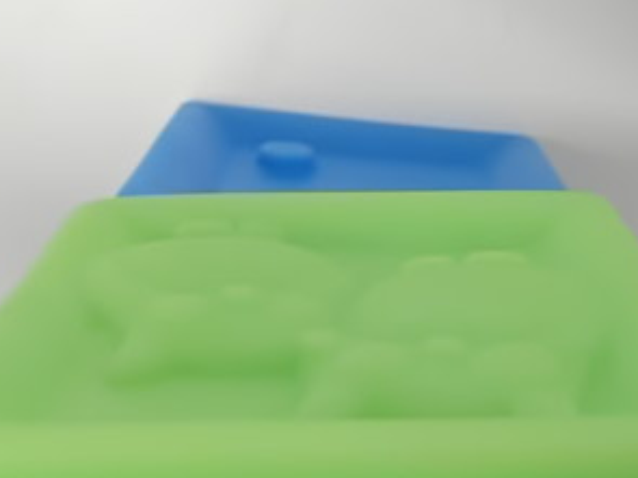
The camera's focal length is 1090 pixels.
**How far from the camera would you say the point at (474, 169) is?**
155 millimetres

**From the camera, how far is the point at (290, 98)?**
165 millimetres

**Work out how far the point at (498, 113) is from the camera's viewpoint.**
165 millimetres

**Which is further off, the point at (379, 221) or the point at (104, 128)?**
The point at (104, 128)

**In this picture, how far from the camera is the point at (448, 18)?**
161 millimetres

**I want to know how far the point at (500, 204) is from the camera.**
111 millimetres

